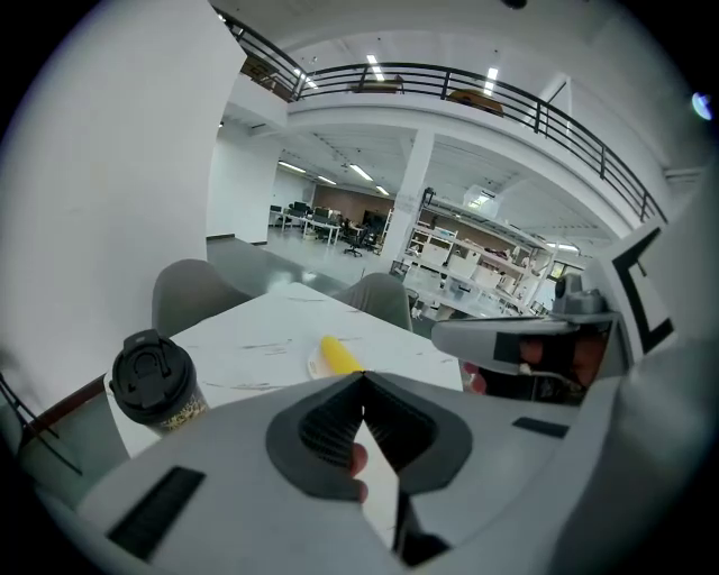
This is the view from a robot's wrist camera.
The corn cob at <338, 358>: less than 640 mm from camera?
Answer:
yes
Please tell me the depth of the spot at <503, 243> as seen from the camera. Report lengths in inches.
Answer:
It's roughly 170.6 in from the lens.
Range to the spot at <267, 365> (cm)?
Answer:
Close to 32.8 cm.
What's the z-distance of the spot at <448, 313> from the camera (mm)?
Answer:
Approximately 2542 mm.
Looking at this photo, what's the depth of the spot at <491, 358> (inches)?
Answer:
3.3 in from the camera.
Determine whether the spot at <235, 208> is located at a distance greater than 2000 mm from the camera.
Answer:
yes
